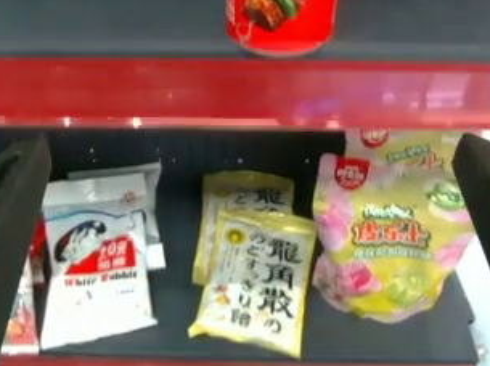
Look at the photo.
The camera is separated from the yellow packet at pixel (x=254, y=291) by 63.0 centimeters.
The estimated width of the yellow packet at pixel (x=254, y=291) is 11.8 centimeters.
